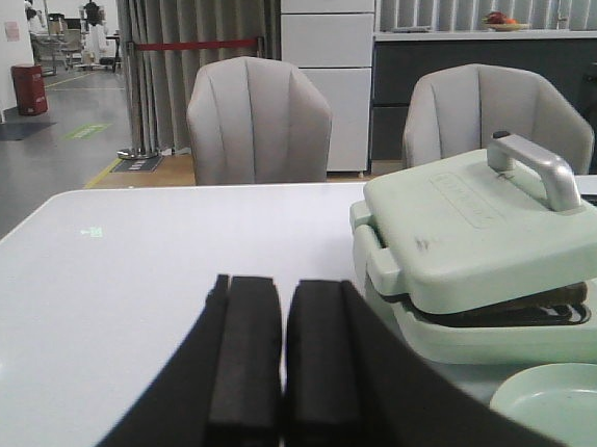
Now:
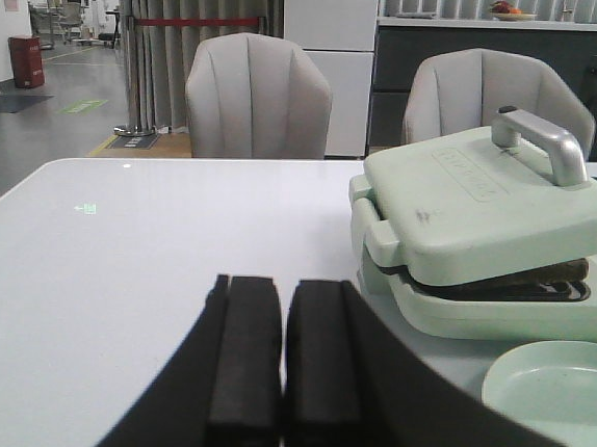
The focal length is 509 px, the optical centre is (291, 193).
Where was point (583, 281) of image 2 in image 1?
[584, 303]
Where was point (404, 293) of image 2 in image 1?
[407, 321]
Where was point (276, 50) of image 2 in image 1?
[274, 73]
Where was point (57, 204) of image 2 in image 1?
[65, 238]
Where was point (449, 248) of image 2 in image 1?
[449, 277]
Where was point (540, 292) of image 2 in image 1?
[541, 316]
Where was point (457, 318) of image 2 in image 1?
[460, 345]
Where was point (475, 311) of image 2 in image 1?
[478, 337]
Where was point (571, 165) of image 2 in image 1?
[565, 190]
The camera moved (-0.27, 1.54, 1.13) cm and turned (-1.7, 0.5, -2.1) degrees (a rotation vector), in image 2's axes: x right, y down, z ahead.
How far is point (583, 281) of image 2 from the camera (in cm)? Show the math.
Same point in image 1: (584, 303)
Lens distortion: small
With the camera's turn undone = (584, 303) rotated by (1.7, -0.5, 2.1) degrees = (572, 297)
Parallax in y = 297 − 281 = 16 px
Pixels from centre = 297 − 193 = 104 px
Depth = (focal length × move down − pixels from centre × move ahead) ÷ parallax = (509 × 1.54 − 104 × 1.13) ÷ 16 = (783.86 − 117.52) ÷ 16 = 666.34 ÷ 16 = 41.6 cm
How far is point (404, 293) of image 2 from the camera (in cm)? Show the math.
Same point in image 1: (407, 321)
Lens distortion: small
With the camera's turn undone = (407, 321) rotated by (1.7, -0.5, 2.1) degrees = (397, 309)
Parallax in y = 309 − 293 = 16 px
Pixels from centre = 309 − 193 = 116 px
Depth = (focal length × move down − pixels from centre × move ahead) ÷ parallax = (509 × 1.54 − 116 × 1.13) ÷ 16 = (783.86 − 131.08) ÷ 16 = 652.78 ÷ 16 = 40.8 cm
